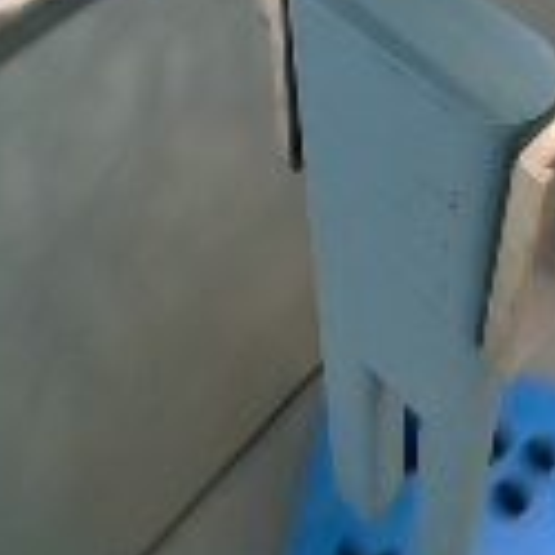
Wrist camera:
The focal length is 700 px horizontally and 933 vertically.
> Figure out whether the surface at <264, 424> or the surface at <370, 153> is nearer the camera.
surface at <370, 153>
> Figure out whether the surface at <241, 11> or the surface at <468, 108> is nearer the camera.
surface at <468, 108>
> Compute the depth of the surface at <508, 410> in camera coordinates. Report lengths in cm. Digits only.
36.9
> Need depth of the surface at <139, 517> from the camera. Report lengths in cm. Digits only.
40.4
